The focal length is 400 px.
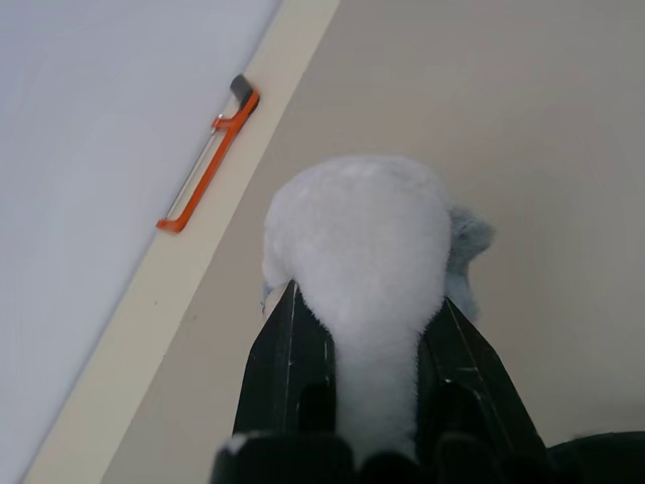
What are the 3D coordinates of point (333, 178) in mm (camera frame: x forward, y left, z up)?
(82, -2, 13)

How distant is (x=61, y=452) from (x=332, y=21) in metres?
0.59

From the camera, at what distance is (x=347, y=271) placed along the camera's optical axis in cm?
6.8

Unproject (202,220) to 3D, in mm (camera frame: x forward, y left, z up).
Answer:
(480, 144, 28)

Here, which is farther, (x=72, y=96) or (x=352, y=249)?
(x=72, y=96)

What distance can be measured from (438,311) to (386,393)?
0.02 metres

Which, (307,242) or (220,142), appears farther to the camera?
(220,142)

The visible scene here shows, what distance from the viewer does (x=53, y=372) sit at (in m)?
0.51

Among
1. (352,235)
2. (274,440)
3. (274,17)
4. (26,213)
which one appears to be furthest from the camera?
(274,17)

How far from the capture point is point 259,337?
0.07m

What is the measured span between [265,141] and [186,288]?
18.5cm

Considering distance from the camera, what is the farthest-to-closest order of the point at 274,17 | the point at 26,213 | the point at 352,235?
the point at 274,17, the point at 26,213, the point at 352,235

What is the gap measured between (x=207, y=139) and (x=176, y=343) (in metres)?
0.34

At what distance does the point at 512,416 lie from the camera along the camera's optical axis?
0.06m

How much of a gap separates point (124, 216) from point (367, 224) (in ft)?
1.79

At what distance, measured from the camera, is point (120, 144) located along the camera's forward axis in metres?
0.54

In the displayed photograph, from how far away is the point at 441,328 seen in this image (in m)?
0.07

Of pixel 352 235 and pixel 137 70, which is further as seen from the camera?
pixel 137 70

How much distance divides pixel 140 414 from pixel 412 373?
374 millimetres

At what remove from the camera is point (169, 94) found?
0.57m

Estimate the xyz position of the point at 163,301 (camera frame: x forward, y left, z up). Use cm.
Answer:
(44.6, 17.7, -6.6)

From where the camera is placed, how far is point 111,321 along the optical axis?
53.1 cm

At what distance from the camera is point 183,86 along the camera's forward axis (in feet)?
1.90
